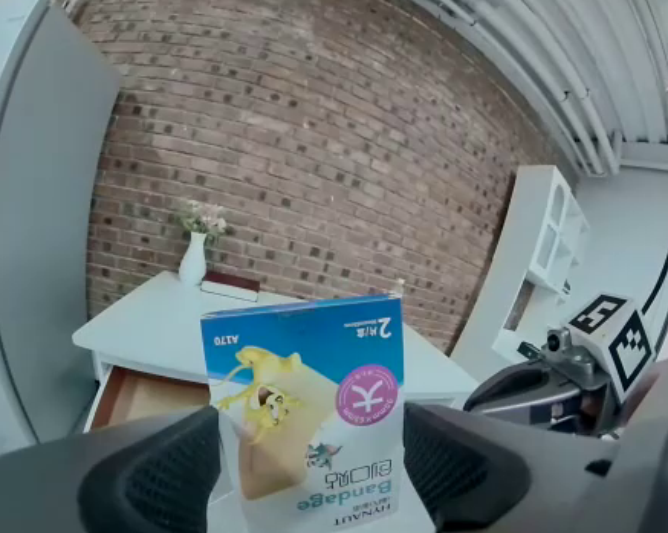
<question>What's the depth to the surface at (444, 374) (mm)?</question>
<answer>Approximately 809 millimetres.</answer>
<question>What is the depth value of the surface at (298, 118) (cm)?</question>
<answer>Looks like 102.0 centimetres.</answer>
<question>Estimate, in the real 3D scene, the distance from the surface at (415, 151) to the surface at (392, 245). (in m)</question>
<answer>Around 0.553 metres.</answer>
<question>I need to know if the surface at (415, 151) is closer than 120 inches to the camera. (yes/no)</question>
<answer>Yes</answer>
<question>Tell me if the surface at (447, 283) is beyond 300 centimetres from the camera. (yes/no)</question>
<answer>No</answer>
